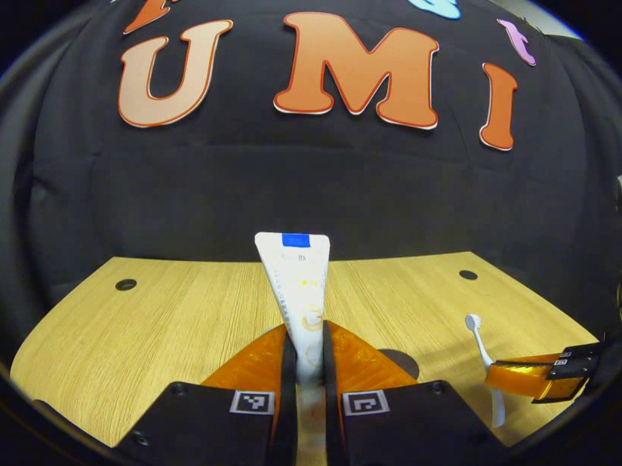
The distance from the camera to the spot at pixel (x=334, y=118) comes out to 0.465 meters.
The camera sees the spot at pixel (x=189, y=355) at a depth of 0.289 meters.
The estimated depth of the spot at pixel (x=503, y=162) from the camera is 0.505 meters.
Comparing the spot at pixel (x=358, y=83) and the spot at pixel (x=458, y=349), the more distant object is the spot at pixel (x=358, y=83).
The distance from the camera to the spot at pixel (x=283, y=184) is 0.524 meters.
